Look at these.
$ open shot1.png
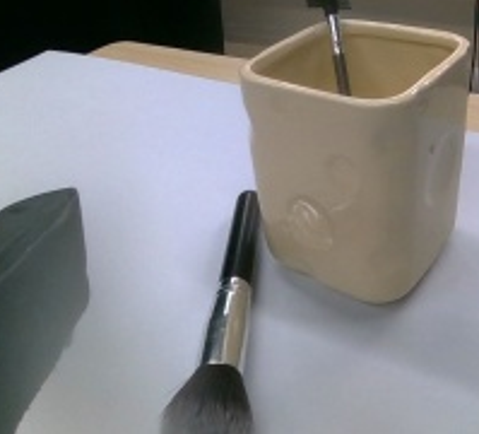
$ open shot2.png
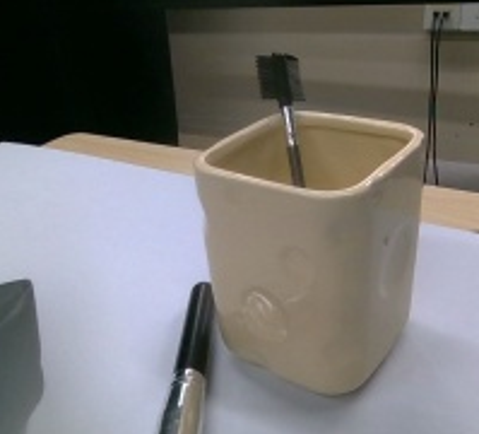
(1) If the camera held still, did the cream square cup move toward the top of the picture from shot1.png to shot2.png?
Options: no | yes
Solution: no
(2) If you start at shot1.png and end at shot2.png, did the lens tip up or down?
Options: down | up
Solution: up
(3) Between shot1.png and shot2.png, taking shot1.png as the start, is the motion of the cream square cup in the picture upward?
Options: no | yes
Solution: no
